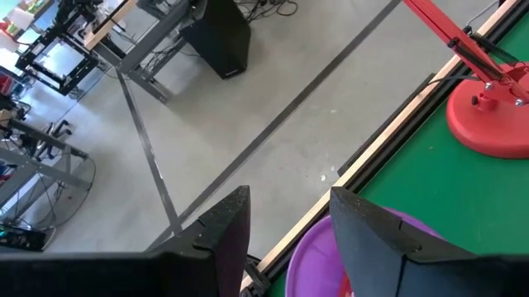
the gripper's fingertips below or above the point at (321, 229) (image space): Above
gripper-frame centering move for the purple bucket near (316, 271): Right: 4.8 cm; down: 18.5 cm
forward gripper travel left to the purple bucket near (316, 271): 15.1 cm
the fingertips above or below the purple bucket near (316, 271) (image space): Above
